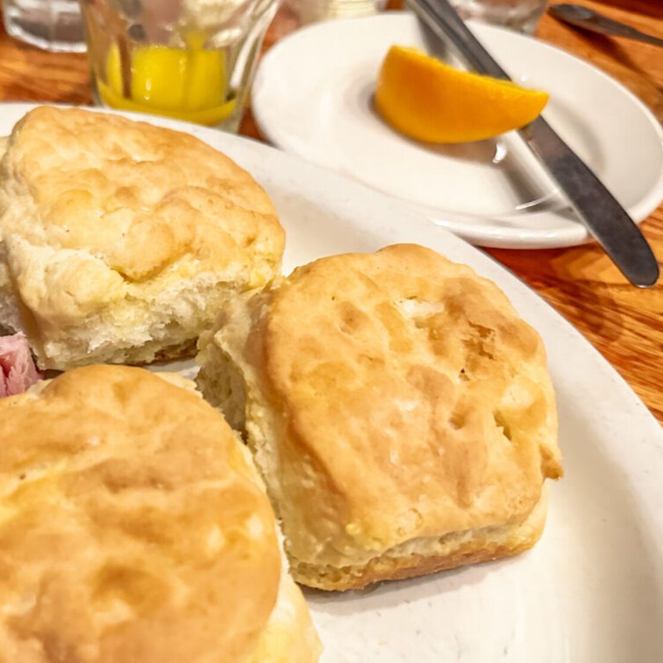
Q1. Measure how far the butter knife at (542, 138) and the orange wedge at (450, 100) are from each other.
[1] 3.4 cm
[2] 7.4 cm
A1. 1

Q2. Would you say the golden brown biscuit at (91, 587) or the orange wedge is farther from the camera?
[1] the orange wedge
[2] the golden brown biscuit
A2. 1

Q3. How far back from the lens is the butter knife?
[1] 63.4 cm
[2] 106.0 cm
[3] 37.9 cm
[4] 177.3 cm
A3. 3

